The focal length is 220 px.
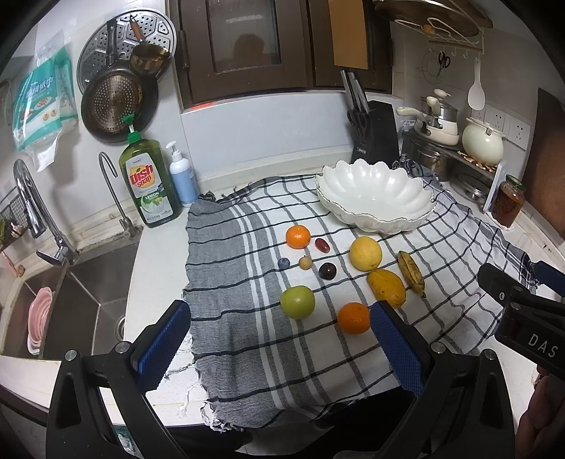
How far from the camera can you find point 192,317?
1.011 feet

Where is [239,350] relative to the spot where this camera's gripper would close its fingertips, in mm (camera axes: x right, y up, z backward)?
(-55, -116, -136)

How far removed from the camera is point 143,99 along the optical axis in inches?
14.27

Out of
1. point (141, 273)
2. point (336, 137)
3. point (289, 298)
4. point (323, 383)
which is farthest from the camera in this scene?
point (336, 137)

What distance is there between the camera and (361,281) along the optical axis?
33.9 cm

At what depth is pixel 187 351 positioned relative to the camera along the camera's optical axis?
0.875 ft

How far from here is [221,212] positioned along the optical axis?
52.5 centimetres

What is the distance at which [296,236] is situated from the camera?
39.3cm

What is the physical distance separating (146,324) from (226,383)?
0.187 meters

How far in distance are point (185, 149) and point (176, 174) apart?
9.2 cm

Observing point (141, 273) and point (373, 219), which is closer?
point (373, 219)

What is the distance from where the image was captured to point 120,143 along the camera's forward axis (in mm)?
428

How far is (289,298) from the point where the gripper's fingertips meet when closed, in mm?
159

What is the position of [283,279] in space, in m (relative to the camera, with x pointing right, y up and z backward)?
(0.006, -0.066, -0.358)

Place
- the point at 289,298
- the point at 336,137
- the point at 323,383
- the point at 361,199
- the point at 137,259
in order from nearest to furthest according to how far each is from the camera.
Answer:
the point at 323,383
the point at 289,298
the point at 137,259
the point at 361,199
the point at 336,137

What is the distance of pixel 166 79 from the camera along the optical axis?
0.381m

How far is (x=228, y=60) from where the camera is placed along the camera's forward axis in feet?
1.451

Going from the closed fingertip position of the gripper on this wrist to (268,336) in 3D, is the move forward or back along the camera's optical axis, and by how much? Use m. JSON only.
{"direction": "forward", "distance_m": 0.151}

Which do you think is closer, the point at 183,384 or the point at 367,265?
the point at 183,384

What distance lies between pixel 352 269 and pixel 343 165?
31.5 centimetres

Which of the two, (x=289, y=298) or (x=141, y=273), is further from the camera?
(x=141, y=273)

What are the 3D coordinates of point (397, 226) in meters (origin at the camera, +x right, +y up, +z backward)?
(0.216, 0.024, -0.359)

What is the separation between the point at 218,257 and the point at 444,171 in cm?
75.6

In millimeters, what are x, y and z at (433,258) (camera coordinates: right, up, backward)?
(303, -36, -353)

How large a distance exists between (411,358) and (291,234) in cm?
34.0

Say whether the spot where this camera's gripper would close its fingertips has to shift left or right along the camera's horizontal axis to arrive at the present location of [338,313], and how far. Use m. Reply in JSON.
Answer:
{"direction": "right", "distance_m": 0.079}

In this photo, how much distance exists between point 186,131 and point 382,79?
0.736m
